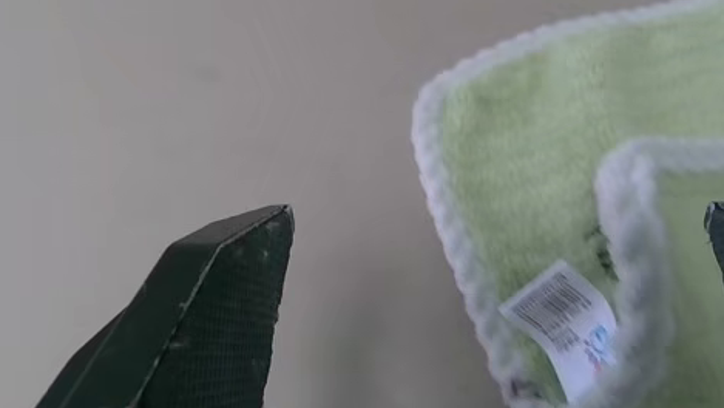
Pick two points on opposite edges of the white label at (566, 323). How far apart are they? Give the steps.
Real size ≈ 2.3 cm
Opposite edges: (533, 279), (602, 371)
Apparent size = sqrt((602 - 533)^2 + (371 - 279)^2) = 115 px
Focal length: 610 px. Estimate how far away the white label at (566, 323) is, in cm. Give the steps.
Depth = focal length * real size / apparent size = 610 * 2.3 / 115 = 12.2 cm
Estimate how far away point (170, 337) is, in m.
0.06
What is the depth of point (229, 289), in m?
0.08
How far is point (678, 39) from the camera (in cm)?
17.6
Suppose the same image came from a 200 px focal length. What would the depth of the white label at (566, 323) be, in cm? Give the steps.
Depth = focal length * real size / apparent size = 200 * 2.3 / 115 = 4.0 cm
